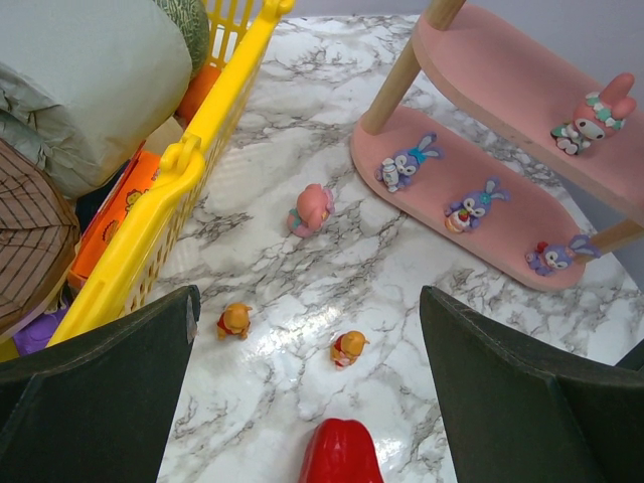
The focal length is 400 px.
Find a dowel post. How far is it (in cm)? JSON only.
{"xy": [374, 121], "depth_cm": 53.2}
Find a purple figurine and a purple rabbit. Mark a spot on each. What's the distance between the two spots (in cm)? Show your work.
Purple figurine: at (396, 170), depth ≈ 49.2 cm
Purple rabbit: at (548, 259), depth ≈ 51.1 cm
Offset in the image plane ≈ 23.1 cm
Depth offset = 51.1 - 49.2 = 1.9 cm
Straight-line distance = √(offset in the image plane² + depth offset²) = √(23.1² + 1.9²) = 23.2 cm
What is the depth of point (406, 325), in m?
0.472
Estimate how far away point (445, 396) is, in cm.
12.0
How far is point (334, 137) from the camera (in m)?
0.566
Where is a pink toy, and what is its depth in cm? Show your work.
Location: (314, 208)
Edge pixels: (292, 232), (329, 189)
Size in pixels = √((329 - 292)² + (232 - 189)²) = 57 px
Real size ≈ 6.7 cm
Distance from the camera = focal length × real size / size in pixels = 400 × 6.7 / 57 = 47.0 cm
